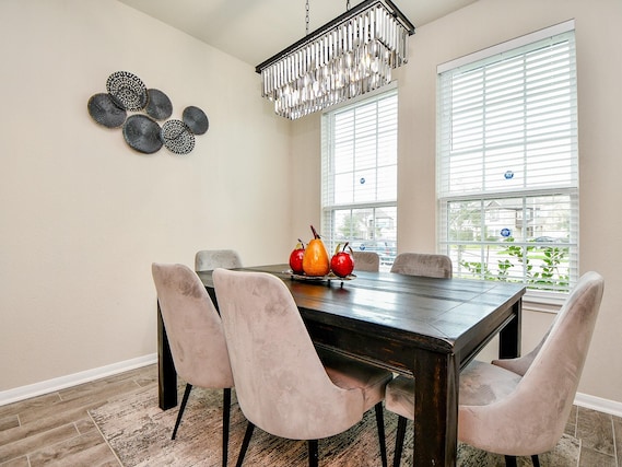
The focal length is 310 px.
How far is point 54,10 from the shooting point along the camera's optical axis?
2.17 metres

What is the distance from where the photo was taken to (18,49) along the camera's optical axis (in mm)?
2037

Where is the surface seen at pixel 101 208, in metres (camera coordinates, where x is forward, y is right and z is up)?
(2.38, -1.62, 0.19)

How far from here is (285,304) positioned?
0.94 m

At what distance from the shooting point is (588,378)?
1887mm

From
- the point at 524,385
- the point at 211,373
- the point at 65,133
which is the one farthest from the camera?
the point at 65,133

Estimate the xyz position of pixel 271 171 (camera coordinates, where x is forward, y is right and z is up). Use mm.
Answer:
(3622, -463, 739)

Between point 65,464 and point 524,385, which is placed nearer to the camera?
point 524,385

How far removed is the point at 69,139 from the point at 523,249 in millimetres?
3373

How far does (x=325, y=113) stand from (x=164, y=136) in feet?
5.61

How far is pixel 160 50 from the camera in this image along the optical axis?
2.69 m

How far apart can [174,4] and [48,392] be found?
3.03 m

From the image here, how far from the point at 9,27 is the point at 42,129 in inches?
25.3

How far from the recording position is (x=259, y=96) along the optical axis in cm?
347

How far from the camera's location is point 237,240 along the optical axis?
10.8 feet

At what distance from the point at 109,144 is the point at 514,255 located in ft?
10.5

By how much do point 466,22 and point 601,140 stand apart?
1357 millimetres

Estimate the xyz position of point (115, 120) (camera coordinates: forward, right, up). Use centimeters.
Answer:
(241, -153, 88)

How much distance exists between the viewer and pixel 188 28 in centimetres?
279

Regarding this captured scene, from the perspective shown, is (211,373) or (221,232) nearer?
(211,373)

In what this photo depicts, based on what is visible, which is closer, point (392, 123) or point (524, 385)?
point (524, 385)

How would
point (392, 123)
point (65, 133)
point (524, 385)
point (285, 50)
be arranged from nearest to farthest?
point (524, 385) → point (285, 50) → point (65, 133) → point (392, 123)

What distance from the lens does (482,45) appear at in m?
2.34
